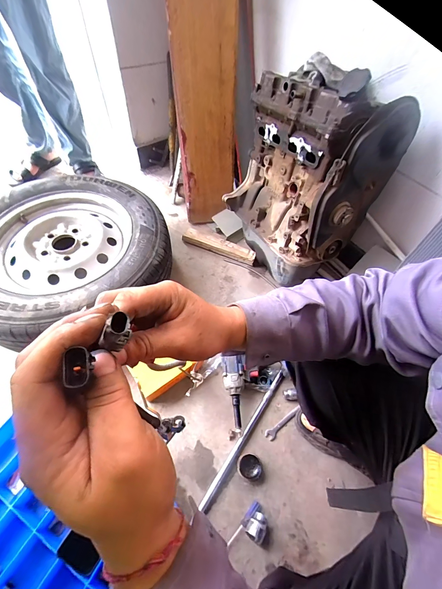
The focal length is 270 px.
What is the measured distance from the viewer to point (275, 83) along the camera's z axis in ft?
2.251

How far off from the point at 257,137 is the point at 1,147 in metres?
1.108

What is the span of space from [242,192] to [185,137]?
10.25 inches

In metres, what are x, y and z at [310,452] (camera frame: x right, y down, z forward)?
(0.229, 0.402, 0.702)

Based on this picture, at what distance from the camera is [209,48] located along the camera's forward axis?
2.582ft

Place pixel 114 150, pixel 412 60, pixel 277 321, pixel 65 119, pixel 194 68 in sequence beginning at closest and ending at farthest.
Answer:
pixel 277 321
pixel 412 60
pixel 194 68
pixel 65 119
pixel 114 150

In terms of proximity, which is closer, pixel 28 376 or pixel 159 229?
pixel 28 376

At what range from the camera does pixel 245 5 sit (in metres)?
0.843

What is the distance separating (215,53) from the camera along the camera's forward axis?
0.790 m

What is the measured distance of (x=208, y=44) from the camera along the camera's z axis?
0.784 metres

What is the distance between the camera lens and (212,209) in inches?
42.90

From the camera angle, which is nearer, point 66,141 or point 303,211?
point 303,211

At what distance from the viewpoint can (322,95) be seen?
23.54 inches

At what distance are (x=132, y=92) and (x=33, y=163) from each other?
21.52 inches

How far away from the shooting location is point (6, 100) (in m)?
0.992

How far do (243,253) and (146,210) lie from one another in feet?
1.210

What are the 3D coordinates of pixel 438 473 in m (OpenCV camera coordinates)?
(0.156, 0.129, 0.199)

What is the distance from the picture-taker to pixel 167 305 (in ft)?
0.780

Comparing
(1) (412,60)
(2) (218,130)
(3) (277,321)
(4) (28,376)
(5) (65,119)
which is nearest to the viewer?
(4) (28,376)

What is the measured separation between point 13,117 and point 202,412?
129.6 cm

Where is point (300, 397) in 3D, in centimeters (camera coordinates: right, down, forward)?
(13.0, 16.7, 44.9)

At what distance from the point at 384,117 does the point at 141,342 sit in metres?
0.658

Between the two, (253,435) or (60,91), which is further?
(60,91)
